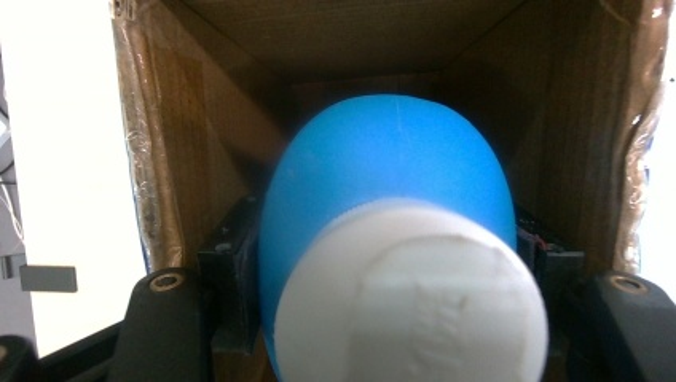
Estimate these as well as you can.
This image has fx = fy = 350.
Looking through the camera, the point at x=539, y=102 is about 0.095 m away.
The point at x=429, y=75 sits 0.201 m from the camera.
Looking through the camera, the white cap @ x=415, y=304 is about 0.049 m away.
